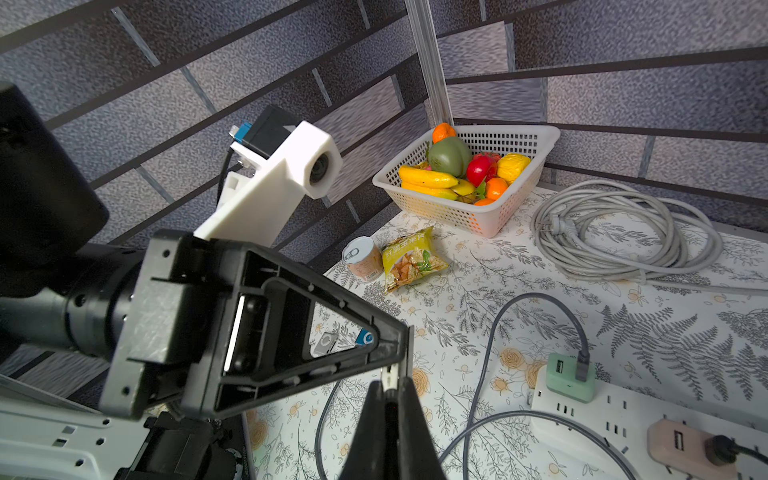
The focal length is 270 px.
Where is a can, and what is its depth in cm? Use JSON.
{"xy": [361, 254], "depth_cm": 55.6}
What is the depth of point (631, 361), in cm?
32.1
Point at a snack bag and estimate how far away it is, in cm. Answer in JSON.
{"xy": [409, 257], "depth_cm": 52.2}
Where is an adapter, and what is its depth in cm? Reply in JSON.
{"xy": [564, 384], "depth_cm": 27.6}
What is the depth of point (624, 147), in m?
0.463
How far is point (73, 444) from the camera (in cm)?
27.0
